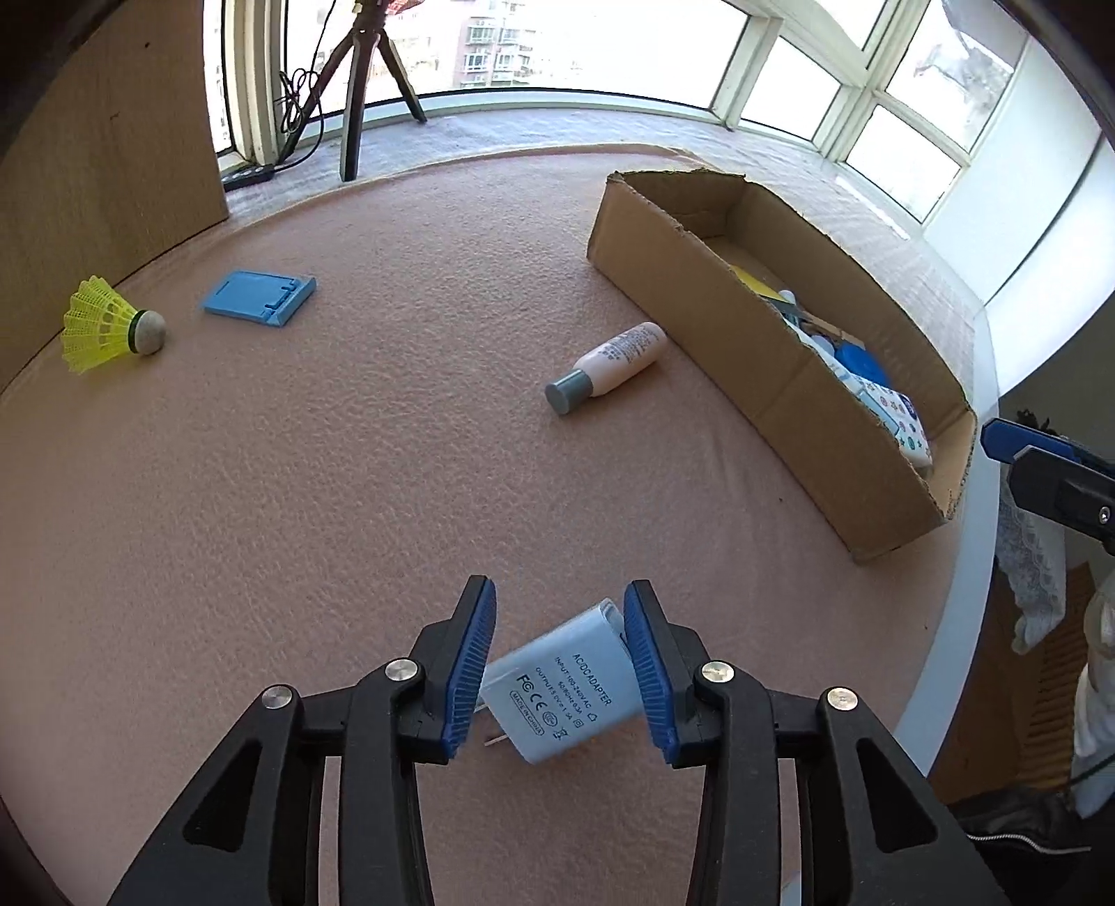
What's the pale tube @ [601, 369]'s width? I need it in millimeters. Measured across, the pale tube @ [601, 369] comes to 20 mm.
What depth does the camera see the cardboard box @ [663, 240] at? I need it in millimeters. Seen from the camera, the cardboard box @ [663, 240] lies at a depth of 194 mm.
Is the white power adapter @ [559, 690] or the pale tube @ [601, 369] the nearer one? Of the white power adapter @ [559, 690] and the pale tube @ [601, 369], the one in front from the camera's view is the white power adapter.
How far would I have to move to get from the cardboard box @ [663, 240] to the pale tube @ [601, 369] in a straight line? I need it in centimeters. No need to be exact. The actual distance between the cardboard box @ [663, 240] and the pale tube @ [601, 369] is close to 8 cm.
